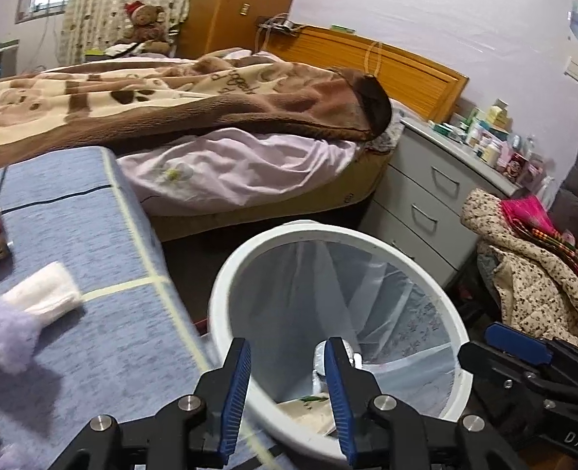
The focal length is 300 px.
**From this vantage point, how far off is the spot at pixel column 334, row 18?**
147.7 cm

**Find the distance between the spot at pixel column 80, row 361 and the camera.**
14.7 cm

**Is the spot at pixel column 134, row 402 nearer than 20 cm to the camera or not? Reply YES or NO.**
YES

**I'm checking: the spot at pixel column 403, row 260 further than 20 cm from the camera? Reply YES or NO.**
YES

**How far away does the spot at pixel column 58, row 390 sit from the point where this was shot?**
12.6 cm

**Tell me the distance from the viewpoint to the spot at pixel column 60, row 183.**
28.0 cm

